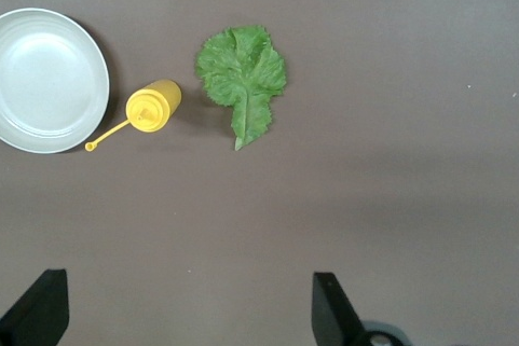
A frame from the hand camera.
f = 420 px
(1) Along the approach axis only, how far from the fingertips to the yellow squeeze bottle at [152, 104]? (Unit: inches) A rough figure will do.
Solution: 11 in
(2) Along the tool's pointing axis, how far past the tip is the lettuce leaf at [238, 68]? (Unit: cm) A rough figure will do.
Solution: 41 cm
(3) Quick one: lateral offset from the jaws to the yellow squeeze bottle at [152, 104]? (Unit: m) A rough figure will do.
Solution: Left 0.06 m
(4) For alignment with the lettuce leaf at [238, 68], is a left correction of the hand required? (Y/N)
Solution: N
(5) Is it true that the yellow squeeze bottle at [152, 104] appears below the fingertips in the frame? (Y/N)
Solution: N
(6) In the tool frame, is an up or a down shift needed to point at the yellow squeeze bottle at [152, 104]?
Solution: Up
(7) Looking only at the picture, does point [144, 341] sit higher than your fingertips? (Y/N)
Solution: N
